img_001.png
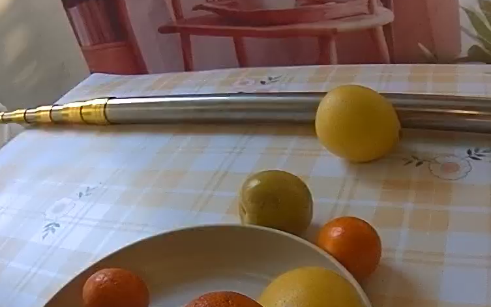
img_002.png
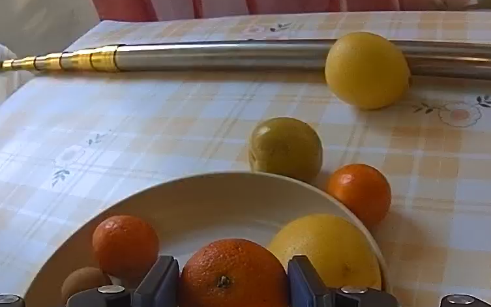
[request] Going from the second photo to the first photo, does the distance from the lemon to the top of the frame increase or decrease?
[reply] increase
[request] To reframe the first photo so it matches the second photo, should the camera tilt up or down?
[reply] down
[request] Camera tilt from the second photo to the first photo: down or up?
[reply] up
